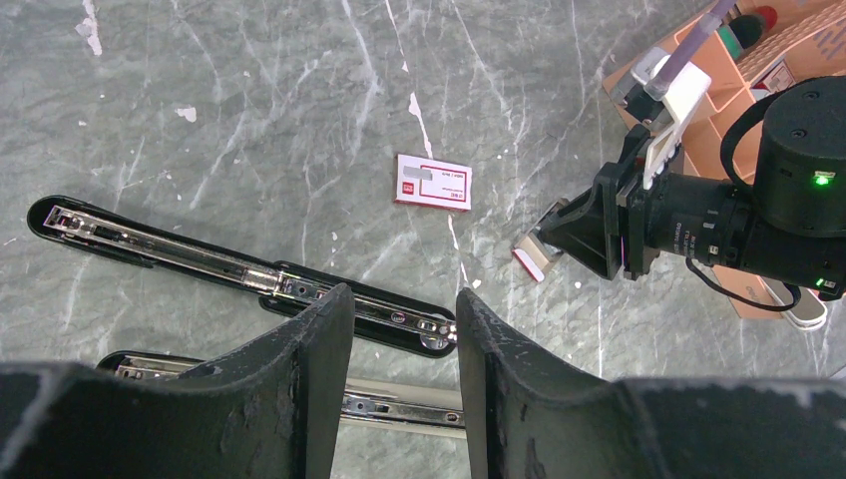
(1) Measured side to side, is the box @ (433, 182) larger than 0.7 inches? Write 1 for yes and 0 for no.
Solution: 1
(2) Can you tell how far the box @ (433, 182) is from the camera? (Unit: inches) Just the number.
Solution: 14.2
